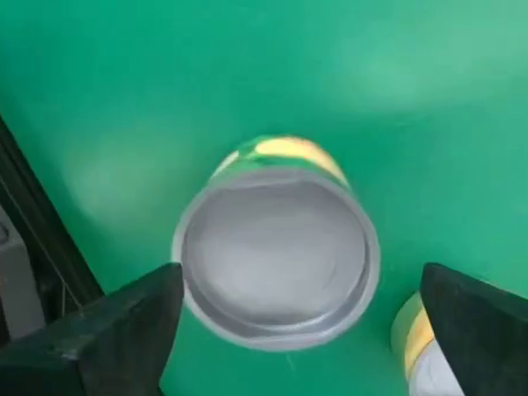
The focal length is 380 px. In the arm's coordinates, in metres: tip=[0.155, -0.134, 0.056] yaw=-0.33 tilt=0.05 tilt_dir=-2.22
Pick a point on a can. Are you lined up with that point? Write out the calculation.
Can: pixel (278, 259)
Where the gripper would land: (301, 253)
Error right in the image ~ -0.008 m
Error up in the image ~ -0.003 m
Image right, in the arm's axes = (cos(yaw), sin(yaw)) = (cos(-0.33), sin(-0.33)) = (0.946, -0.324)
Image up, in the arm's axes = (-sin(yaw), cos(yaw)) = (0.324, 0.946)
Move = error right * image right + error up * image up = -0.008 * (0.946, -0.324) + (-0.003) * (0.324, 0.946) = (-0.009, 0.000) m
Goal = tip + move = (0.155, -0.134) + (-0.009, 0.000) = (0.146, -0.134) m
Length of the move = sqrt((-0.009)**2 + 0.000**2) = 0.009 m
Lined up (within 0.02 m)? 0.009 < 0.02, so yes
